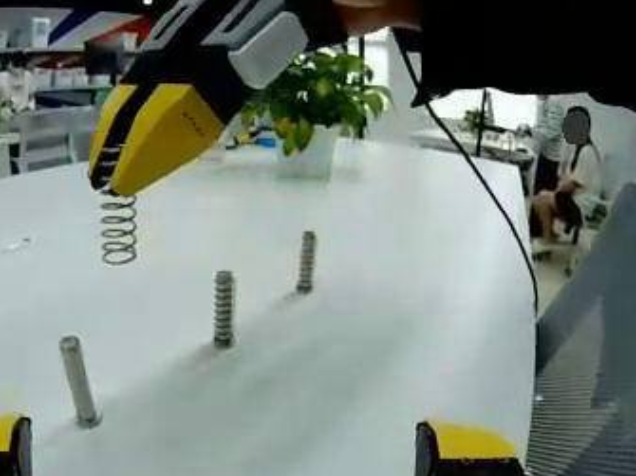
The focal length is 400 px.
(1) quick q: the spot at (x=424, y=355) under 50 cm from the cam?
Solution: yep
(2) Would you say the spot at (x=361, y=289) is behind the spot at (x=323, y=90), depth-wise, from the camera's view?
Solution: nope
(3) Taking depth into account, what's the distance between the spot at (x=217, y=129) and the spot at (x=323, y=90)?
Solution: around 75.2 cm
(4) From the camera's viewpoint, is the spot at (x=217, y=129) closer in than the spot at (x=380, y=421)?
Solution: yep
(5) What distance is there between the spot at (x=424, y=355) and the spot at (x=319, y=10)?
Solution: around 24.9 cm
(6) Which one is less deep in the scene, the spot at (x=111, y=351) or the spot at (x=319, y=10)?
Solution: the spot at (x=319, y=10)
